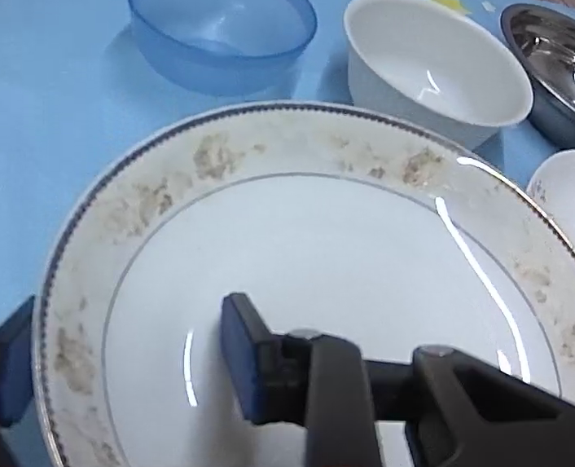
which is deeper pixel <435, 154> or pixel <318, 38>
Answer:
Pixel <318, 38>.
How far does pixel <418, 70> lie from the point of view of this shot, in mm? Roughly is fine.
Answer:
About 365 millimeters.
Tell me how far it is between pixel <567, 67> and pixel <243, 244>. (Unit: mm) Roughly is fine.
Answer:
About 352 millimeters.
Tell me the distance between pixel <435, 154> and pixel <288, 124>. (Unit: mm) Roughly is fine.
Answer:
About 51 millimeters.
Could you work out the distance between pixel <318, 38> and pixel <339, 142>, in mm? Roughly is fine.
Answer:
About 206 millimeters.
At what distance from the camera does pixel <288, 124> appear, in mm? Roughly is fine.
Answer:
About 183 millimeters.
What's the distance to pixel <243, 244> from the camera position, in mm? Roughly is fine.
Answer:
About 172 millimeters.
